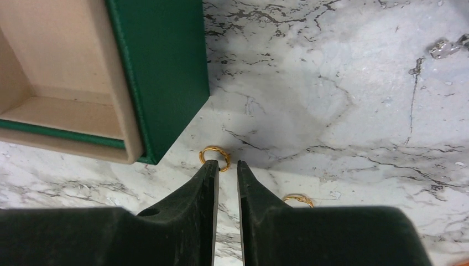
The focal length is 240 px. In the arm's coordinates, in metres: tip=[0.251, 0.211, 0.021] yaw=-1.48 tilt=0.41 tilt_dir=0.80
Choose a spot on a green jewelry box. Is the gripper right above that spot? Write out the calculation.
Green jewelry box: pixel (139, 103)
Where the gripper would land: (230, 158)
Error right in the picture ~ -0.010 m
Error up in the picture ~ 0.064 m
Picture right, in the arm's axes = (cos(yaw), sin(yaw)) = (cos(-1.48), sin(-1.48)) = (0.091, -0.996)
Picture up, in the arm's axes = (-sin(yaw), cos(yaw)) = (0.996, 0.091)
Move = error right * picture right + error up * picture up = -0.010 * (0.091, -0.996) + 0.064 * (0.996, 0.091) = (0.063, 0.016) m
Goal = tip + move = (0.251, 0.211) + (0.063, 0.016) = (0.314, 0.227) m
Distance to move = sqrt(0.063**2 + 0.016**2) = 0.065 m
Lined up (within 0.02 m)? 0.065 >= 0.02, so no
